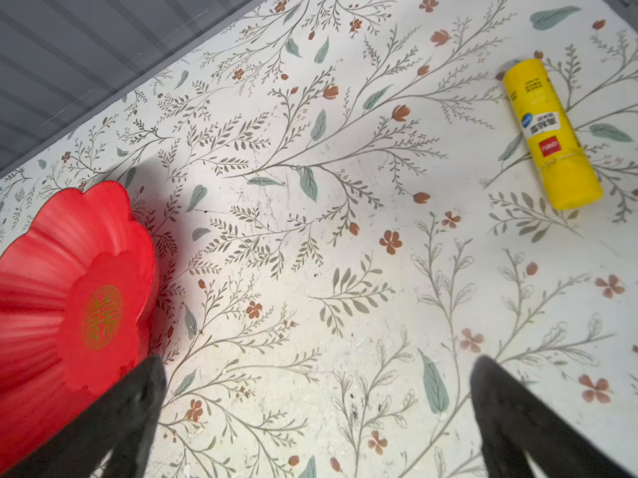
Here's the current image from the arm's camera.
### If you ran np.fliplr on the photo, which side would the red flower-shaped fruit bowl seen at x=59, y=337 appear on, left or right?
Right.

### If you covered the right half of this photo with your hand, would most of the yellow tube still be visible?
No.

